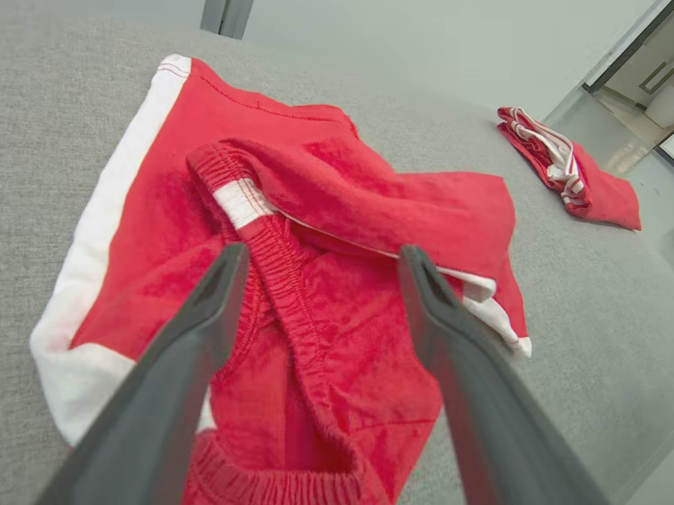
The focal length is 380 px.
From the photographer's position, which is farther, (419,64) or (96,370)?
(419,64)

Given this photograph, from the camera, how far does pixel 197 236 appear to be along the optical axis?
0.606 ft

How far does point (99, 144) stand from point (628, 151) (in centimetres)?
359.3

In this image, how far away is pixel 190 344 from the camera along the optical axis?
0.238 feet

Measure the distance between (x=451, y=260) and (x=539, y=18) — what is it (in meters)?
0.948

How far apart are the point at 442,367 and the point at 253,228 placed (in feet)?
0.385

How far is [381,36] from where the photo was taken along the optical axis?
2.468 ft

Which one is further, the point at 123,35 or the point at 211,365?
the point at 123,35

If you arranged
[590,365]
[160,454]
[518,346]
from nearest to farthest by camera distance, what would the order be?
1. [160,454]
2. [518,346]
3. [590,365]

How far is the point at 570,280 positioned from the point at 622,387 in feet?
0.311

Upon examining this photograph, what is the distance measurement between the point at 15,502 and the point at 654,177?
11.495ft

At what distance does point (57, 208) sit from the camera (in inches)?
6.56

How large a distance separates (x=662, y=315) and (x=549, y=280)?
205 mm

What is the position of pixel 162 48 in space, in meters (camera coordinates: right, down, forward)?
(-0.139, -0.164, 0.285)

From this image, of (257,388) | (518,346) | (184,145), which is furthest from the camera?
(518,346)

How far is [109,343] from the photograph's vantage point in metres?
0.133

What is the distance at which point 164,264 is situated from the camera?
0.520 ft

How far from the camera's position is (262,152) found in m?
0.179

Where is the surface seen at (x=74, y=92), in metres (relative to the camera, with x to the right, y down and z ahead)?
(-0.160, -0.098, 0.212)

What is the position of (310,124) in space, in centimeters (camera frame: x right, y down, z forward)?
(-2.0, -9.7, 28.2)

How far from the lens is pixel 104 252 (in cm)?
15.9

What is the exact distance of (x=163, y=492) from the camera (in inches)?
2.28

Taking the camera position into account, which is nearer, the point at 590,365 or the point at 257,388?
the point at 257,388
